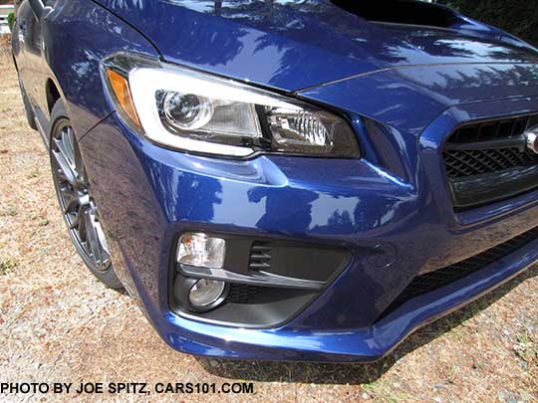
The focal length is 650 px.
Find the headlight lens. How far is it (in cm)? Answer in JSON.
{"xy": [221, 113], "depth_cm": 133.2}
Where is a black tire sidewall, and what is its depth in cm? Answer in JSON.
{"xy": [97, 273], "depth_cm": 184.1}
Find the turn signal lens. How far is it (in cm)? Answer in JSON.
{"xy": [123, 96], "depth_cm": 136.5}
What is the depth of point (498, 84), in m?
1.52
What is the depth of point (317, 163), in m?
1.32
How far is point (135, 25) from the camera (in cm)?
147.1
